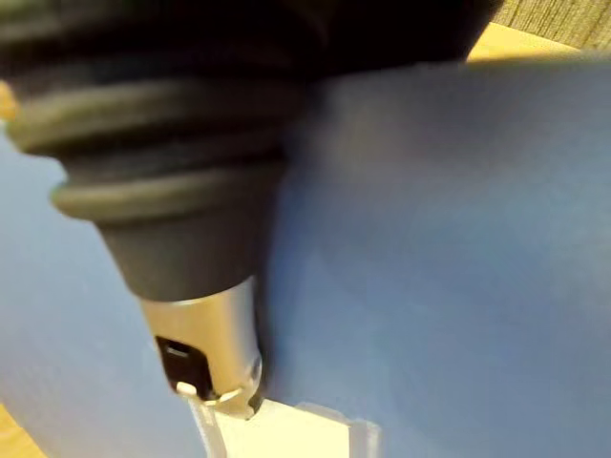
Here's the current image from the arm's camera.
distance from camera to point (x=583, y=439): 12 cm
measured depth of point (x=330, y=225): 12 cm
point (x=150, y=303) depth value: 8 cm
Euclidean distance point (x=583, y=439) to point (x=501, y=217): 11 cm
